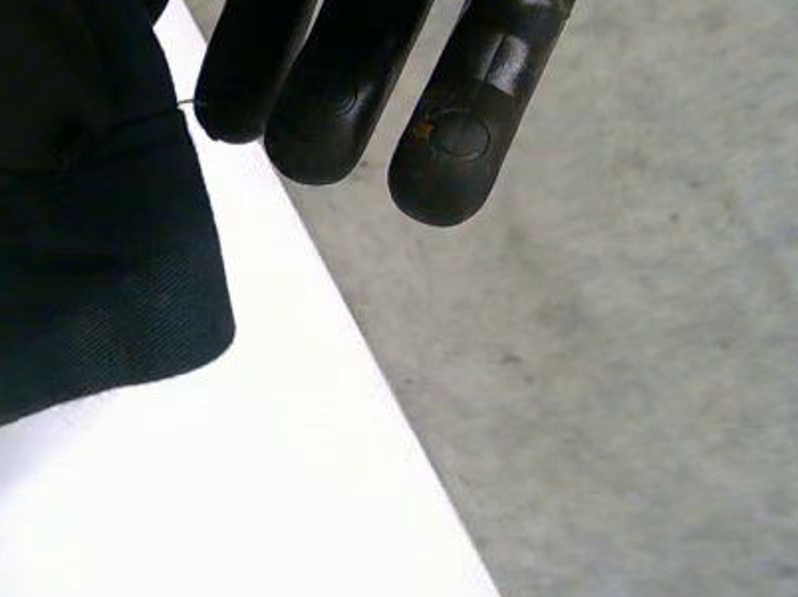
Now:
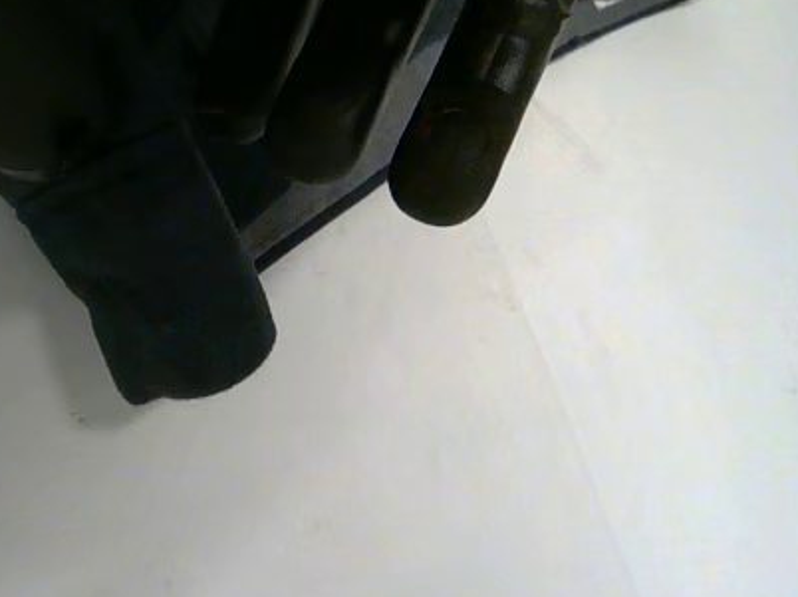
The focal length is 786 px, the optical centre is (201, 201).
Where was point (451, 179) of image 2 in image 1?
on the gripper
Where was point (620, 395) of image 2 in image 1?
out of view
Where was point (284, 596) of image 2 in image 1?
out of view
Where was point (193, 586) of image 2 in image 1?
out of view
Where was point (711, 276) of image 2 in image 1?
[39, 587]
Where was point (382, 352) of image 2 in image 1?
out of view
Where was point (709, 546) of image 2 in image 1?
out of view
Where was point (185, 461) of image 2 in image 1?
out of view
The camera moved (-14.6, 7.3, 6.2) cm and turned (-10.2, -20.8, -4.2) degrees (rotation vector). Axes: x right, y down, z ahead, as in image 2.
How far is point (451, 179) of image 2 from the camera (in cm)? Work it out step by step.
Same point in image 1: it moves with the camera, so can't triangulate
Depth by eye ~ 11.5 cm
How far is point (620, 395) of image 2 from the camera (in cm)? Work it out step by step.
Same point in image 1: out of view, so can't triangulate
Depth by eye ~ 24.2 cm
